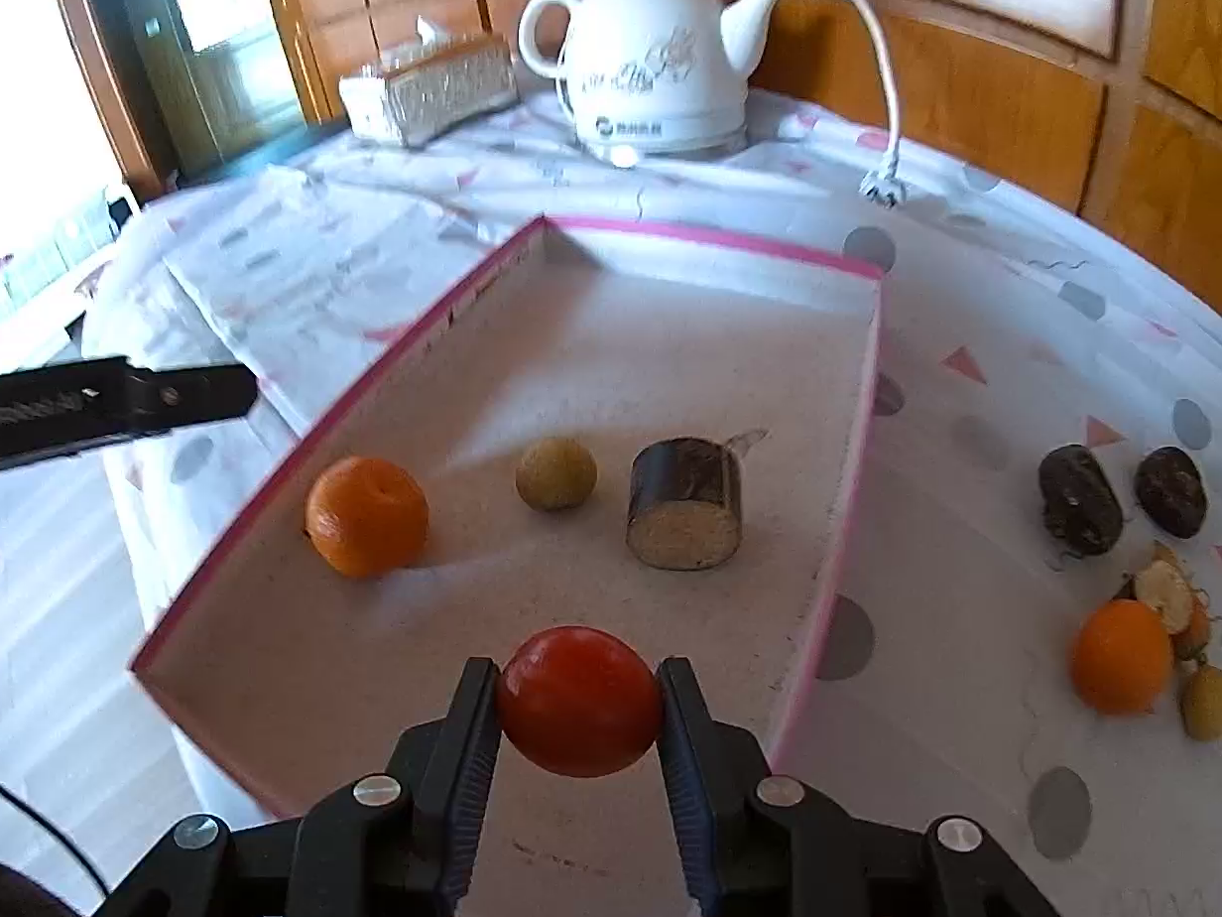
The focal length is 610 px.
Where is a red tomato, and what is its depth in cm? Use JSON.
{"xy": [580, 704], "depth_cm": 10.2}
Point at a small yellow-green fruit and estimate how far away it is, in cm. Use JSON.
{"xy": [558, 475], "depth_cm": 19.9}
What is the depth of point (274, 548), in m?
0.210
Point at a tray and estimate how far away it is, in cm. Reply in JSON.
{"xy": [619, 336], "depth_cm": 27.4}
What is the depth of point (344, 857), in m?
0.062
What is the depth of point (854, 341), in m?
0.255
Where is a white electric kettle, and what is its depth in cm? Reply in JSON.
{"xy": [658, 64], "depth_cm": 35.7}
